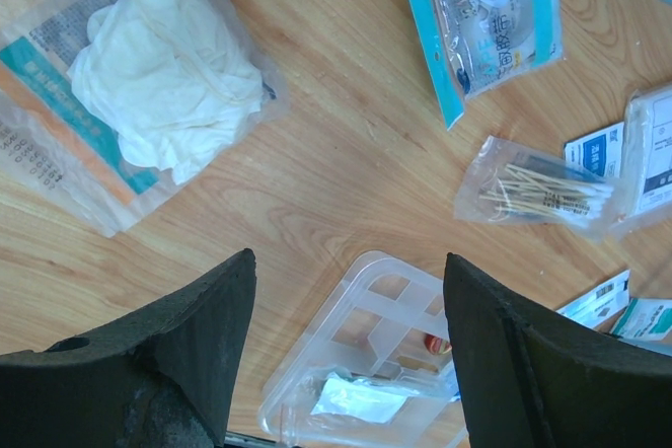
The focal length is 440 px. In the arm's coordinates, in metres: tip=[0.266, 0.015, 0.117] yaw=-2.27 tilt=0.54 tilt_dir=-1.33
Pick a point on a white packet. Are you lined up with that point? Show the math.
White packet: pixel (4, 105)
Spot straight below the gripper: (281, 156)
Error right in the picture ≈ -0.117 m
Error up in the picture ≈ 0.039 m
Picture right, in the arm's axes = (cos(yaw), sin(yaw)) = (cos(-2.27), sin(-2.27)) = (-0.644, -0.765)
Picture up, in the arm's axes = (-sin(yaw), cos(yaw)) = (0.765, -0.644)
Move = error right × picture right + error up × picture up = -0.117 × (-0.644, -0.765) + 0.039 × (0.765, -0.644) = (0.105, 0.064) m
Target = tip + move = (0.266, 0.015) + (0.105, 0.064) = (0.371, 0.079) m
Length of the move = √(0.105² + 0.064²) = 0.123 m
Lined up (within 0.02 m)? 0.123 ≥ 0.02, so no
